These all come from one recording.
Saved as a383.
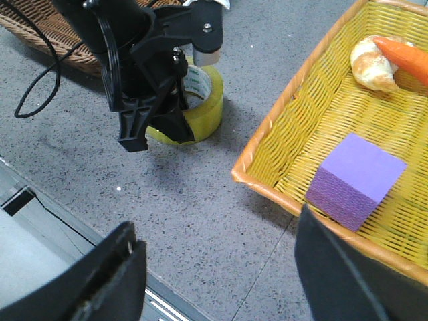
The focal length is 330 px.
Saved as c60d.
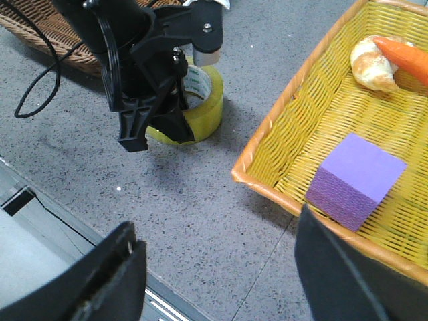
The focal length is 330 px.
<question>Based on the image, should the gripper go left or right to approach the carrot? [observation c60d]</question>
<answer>right</answer>
